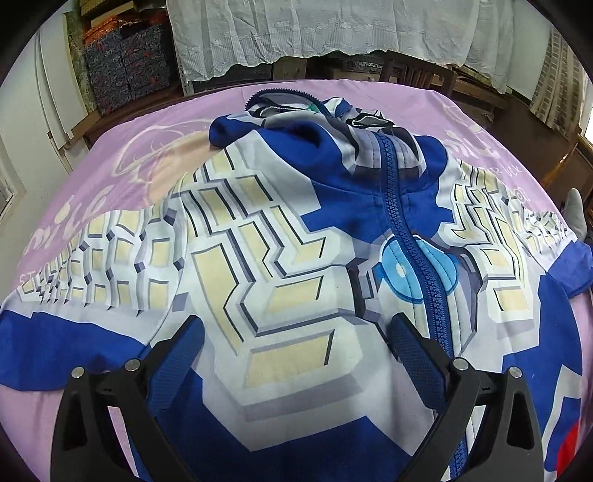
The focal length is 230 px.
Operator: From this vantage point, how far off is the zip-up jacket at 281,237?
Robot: Approximately 0.144 m.
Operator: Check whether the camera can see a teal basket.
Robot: no
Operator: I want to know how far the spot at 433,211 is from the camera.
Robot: Close to 0.158 m.
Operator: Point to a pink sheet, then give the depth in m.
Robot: 122,148, 0.249 m
